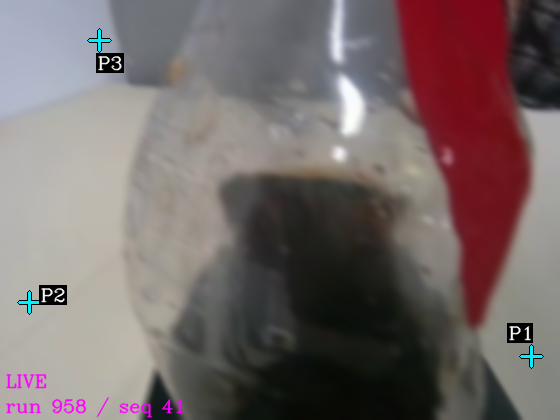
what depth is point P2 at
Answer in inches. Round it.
9in

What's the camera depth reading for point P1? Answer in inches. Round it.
7in

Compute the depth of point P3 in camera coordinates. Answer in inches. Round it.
27in

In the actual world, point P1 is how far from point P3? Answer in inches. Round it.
31in

